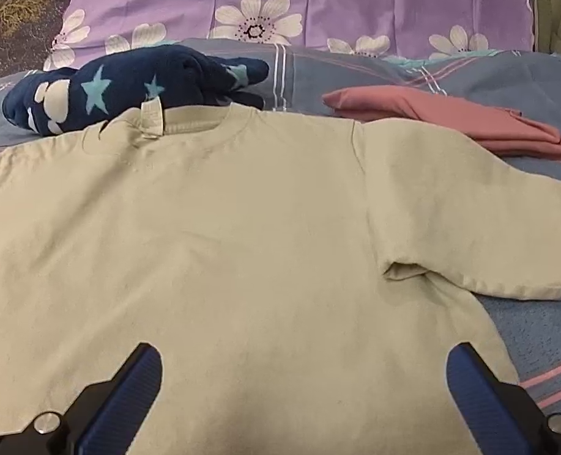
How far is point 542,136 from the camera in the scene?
319 mm

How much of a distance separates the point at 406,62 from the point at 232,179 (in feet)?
2.383

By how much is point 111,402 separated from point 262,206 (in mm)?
183

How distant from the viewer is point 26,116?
43.9 cm

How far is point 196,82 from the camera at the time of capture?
1.193 ft

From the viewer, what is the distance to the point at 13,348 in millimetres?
159

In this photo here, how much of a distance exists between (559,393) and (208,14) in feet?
3.417

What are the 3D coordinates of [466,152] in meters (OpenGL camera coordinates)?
(0.146, 0.061, -0.268)

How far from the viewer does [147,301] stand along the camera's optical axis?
19.0cm

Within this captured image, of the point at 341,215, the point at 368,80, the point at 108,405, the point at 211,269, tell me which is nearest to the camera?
the point at 108,405

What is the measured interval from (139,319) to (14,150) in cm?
30.2

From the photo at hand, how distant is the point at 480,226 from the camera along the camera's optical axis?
0.219 metres

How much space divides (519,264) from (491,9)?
1084mm

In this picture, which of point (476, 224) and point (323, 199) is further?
point (323, 199)

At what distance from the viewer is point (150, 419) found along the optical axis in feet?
0.450

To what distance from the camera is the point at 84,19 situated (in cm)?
86.6

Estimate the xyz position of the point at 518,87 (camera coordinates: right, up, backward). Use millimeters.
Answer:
(444, 272, -574)

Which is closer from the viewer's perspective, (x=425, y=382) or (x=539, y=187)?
(x=425, y=382)

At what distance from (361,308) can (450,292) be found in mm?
51

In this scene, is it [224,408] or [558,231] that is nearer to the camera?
[224,408]

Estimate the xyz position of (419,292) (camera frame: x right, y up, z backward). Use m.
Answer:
(0.075, -0.035, -0.191)

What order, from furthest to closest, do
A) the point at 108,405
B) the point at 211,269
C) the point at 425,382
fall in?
1. the point at 211,269
2. the point at 425,382
3. the point at 108,405

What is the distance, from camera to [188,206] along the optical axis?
252mm
